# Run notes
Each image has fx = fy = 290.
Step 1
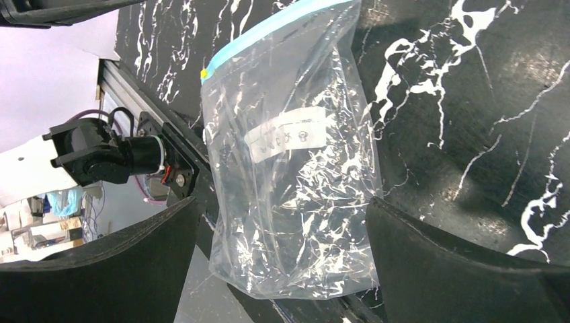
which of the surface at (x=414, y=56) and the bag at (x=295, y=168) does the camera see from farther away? The bag at (x=295, y=168).
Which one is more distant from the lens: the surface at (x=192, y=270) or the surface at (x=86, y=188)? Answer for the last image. The surface at (x=86, y=188).
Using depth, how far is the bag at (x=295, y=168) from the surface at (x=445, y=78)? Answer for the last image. 15.9 cm.
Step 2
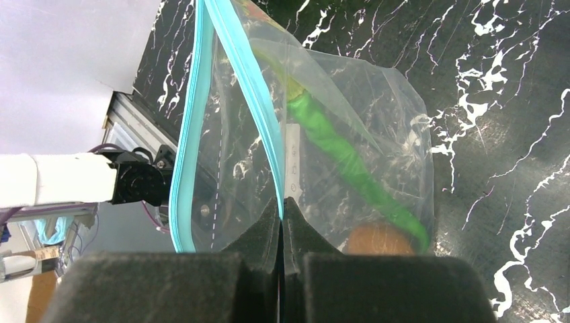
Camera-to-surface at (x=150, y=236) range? 59.4 cm.
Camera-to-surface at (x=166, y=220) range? 56.6 cm.
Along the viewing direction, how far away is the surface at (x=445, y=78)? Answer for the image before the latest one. 21.1 cm.
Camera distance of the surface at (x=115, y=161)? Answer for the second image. 40.7 cm.
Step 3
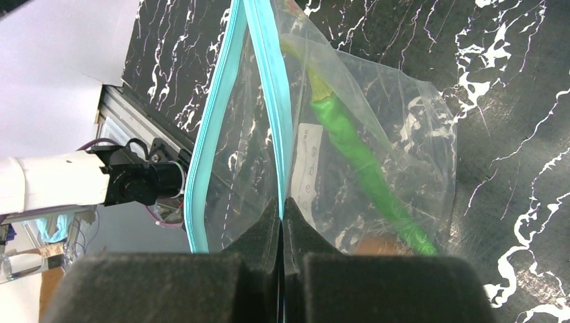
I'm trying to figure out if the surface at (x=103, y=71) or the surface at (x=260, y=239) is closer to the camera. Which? The surface at (x=260, y=239).
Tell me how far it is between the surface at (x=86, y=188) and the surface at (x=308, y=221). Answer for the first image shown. 68.4 cm.
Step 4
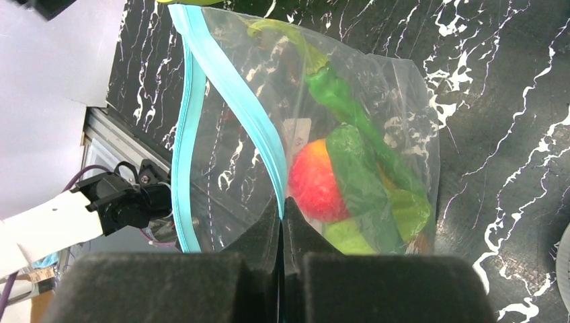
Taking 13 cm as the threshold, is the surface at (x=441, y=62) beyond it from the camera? Yes.
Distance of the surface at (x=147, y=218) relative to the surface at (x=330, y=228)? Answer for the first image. 42.9 cm.
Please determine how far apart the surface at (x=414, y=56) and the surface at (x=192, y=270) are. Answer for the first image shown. 43.7 cm.
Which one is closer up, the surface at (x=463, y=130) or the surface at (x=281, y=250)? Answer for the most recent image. The surface at (x=281, y=250).
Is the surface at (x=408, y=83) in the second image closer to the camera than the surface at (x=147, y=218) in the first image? Yes.
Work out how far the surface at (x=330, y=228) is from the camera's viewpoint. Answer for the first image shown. 28.9 cm.
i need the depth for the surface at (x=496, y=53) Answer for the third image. 26.9 cm.
